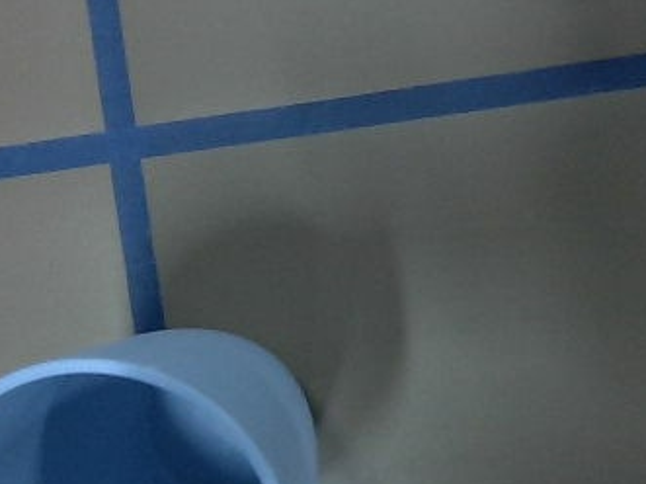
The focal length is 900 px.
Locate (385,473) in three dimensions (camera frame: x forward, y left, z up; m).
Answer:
(0.277, -0.019, -0.071)

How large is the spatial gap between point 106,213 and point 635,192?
0.161m

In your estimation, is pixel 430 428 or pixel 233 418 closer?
pixel 233 418

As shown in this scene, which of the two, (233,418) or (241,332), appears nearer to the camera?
(233,418)

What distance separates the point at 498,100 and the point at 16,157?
0.493 feet

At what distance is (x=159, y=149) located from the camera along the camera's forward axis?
282 mm

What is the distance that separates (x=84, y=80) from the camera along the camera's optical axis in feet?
0.932

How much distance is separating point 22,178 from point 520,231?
0.155 meters

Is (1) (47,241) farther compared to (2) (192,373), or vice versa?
(1) (47,241)

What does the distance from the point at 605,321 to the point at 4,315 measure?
18.6 cm

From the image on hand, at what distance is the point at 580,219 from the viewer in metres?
0.267

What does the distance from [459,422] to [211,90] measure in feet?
0.415

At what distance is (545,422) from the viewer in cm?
27.0

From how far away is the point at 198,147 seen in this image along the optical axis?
0.281 m

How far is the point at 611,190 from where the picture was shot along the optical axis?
265 millimetres

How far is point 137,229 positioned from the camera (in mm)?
284

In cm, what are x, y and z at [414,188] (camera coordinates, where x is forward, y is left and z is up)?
(27.3, -2.8, 1.6)

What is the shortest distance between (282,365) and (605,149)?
0.116m

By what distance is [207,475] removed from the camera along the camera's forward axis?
0.276 m

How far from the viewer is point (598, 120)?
265 mm

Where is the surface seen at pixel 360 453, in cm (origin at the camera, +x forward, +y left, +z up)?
(27.8, -1.1, -6.5)
